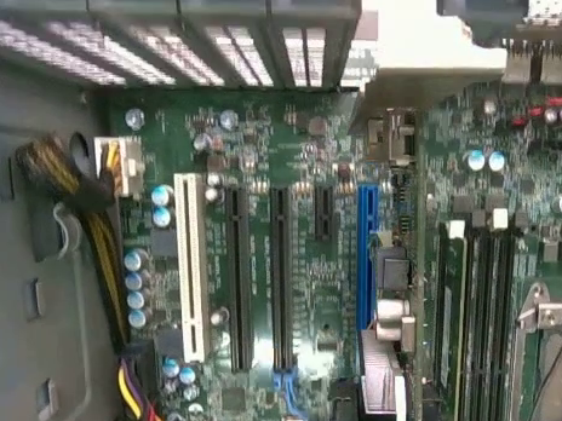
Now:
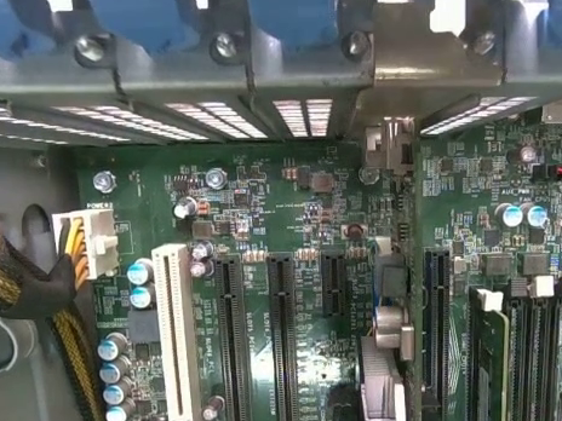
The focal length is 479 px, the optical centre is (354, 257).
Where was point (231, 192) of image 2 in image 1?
[241, 132]
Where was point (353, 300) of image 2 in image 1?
[340, 229]
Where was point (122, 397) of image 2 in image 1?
[143, 303]
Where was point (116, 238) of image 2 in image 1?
[144, 166]
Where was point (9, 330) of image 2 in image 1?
[62, 224]
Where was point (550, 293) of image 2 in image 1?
[505, 225]
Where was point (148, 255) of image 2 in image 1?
[169, 181]
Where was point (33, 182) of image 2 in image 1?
[78, 114]
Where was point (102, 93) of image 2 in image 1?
[166, 14]
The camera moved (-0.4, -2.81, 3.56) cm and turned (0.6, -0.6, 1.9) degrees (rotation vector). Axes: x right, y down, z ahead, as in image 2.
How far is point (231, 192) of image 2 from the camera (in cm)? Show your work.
In image 1: (241, 132)
Lens distortion: small
Without the rotation = (241, 132) rotated by (-0.6, 0.6, -1.9) degrees = (243, 141)
Parallax in y = 141 - 192 = -51 px
Pixels from centre = 141 - 257 = -116 px
Depth = (focal length * move down - pixels from centre * move ahead) / parallax = (479 * (-2.81) - (-116) * 3.56) / (-51) = (-1345.99 - (-412.96)) / (-51) = -933.03 / (-51) = 18.3 cm
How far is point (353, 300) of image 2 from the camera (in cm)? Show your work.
In image 1: (340, 229)
Lens distortion: small
Without the rotation = (340, 229) rotated by (-0.6, 0.6, -1.9) degrees = (344, 234)
Parallax in y = 234 - 300 = -66 px
Pixels from centre = 234 - 257 = -23 px
Depth = (focal length * move down - pixels from centre * move ahead) / parallax = (479 * (-2.81) - (-23) * 3.56) / (-66) = (-1345.99 - (-81.88)) / (-66) = -1264.11 / (-66) = 19.2 cm
